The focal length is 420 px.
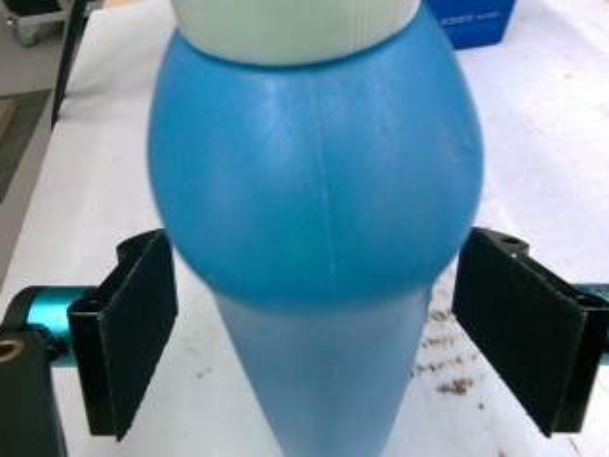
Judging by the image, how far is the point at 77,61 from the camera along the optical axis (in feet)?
1.310

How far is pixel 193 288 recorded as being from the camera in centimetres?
23.0

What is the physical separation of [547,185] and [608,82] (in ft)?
0.413

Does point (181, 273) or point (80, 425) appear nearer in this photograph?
point (80, 425)

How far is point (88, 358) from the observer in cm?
6.6

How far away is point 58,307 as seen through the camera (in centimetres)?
7.0

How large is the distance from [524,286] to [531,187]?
0.207m

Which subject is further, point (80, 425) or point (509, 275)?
point (80, 425)

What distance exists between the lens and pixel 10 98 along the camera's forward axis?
61.54 inches

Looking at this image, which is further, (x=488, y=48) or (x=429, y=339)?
(x=488, y=48)

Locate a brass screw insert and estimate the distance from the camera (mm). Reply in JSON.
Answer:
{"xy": [0, 351], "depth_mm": 59}

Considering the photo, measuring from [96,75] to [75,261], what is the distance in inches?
8.74

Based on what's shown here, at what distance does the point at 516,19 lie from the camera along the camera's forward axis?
1.272 feet

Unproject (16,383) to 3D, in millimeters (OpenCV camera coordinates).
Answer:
(-38, 20, 51)

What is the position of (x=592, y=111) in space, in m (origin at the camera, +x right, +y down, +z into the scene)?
(0.202, -0.082, 0.305)

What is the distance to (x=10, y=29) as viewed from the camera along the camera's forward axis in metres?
1.955

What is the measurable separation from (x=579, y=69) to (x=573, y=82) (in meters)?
0.021

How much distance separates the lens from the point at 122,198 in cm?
27.6
